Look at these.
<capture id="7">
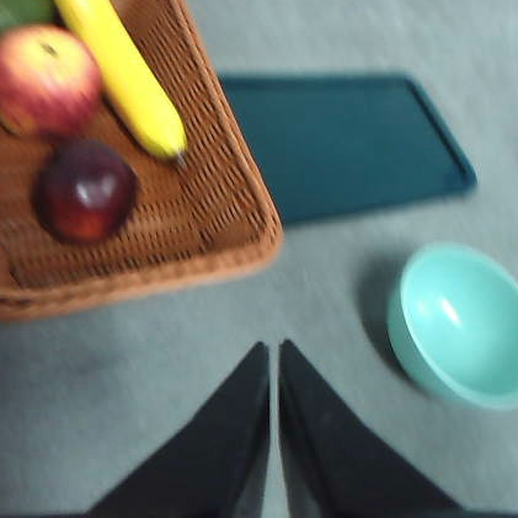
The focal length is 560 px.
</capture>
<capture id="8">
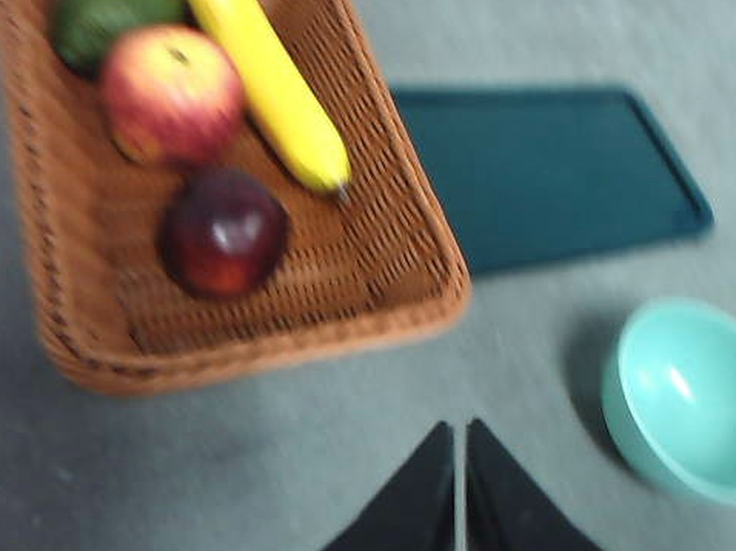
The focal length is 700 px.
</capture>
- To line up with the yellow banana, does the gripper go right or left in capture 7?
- Left.
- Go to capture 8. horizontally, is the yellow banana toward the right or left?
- Left.
